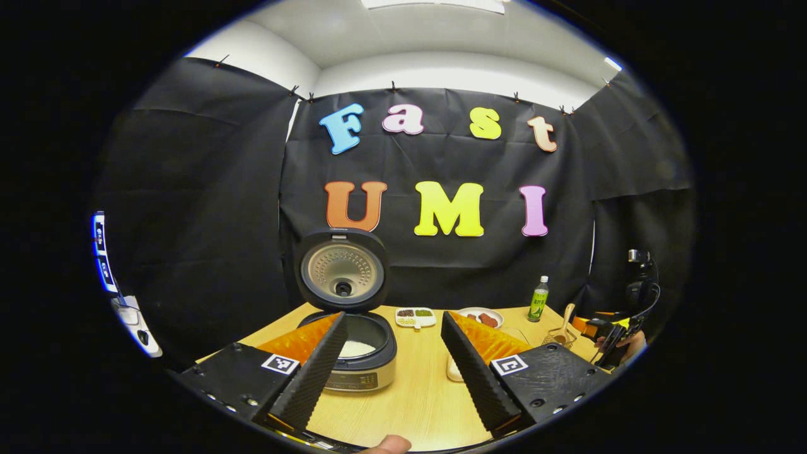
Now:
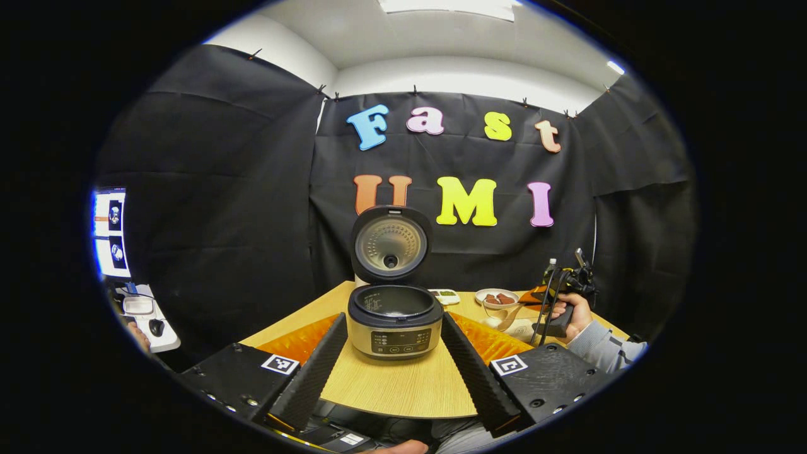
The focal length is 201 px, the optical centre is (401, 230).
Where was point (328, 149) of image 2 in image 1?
[299, 154]
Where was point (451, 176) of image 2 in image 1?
[431, 181]
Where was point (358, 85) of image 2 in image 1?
[338, 84]
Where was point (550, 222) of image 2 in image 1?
[543, 231]
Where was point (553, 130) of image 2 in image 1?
[548, 127]
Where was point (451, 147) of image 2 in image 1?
[432, 148]
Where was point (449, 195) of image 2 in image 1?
[429, 202]
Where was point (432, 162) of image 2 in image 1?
[410, 165]
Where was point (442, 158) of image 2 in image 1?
[421, 161]
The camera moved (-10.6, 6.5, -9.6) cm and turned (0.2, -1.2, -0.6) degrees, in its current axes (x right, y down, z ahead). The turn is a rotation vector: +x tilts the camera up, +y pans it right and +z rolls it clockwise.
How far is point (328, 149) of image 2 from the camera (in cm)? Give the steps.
Match in image 1: (299, 154)
Lens distortion: too large to triangulate
Depth by eye: about 105.4 cm
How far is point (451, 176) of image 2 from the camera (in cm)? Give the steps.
Match in image 1: (431, 181)
Lens distortion: too large to triangulate
Depth by eye: about 102.5 cm
